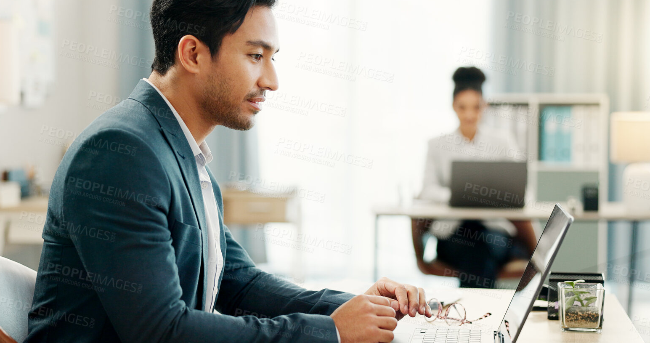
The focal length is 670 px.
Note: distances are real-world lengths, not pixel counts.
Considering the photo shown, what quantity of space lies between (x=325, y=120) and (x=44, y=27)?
2.01 metres

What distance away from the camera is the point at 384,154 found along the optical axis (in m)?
4.97

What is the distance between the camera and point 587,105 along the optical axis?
447 cm

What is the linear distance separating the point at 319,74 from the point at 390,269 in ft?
5.05

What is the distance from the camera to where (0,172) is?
3.58 m

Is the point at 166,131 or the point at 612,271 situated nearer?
the point at 166,131

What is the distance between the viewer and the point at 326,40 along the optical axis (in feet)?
16.3

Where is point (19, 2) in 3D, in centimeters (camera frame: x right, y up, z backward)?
(-167, 92, -366)

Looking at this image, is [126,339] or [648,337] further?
[648,337]

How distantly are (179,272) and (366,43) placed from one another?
13.1ft

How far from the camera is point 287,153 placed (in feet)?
16.5

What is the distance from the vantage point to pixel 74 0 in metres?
4.68

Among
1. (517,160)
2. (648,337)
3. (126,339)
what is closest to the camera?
(126,339)

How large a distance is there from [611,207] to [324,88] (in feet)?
7.14

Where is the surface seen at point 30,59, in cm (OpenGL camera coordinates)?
(-169, 64, -386)

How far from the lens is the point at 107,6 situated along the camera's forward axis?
495 cm

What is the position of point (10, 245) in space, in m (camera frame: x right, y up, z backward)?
(-1.61, -0.38, -3.44)

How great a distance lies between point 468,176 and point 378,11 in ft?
6.55

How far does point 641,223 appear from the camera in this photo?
456 centimetres

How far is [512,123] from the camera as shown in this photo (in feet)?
14.6

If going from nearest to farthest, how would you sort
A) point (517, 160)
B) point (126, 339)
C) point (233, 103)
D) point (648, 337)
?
point (126, 339) → point (233, 103) → point (648, 337) → point (517, 160)

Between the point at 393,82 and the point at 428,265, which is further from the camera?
the point at 393,82

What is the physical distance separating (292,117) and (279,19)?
2.38 ft
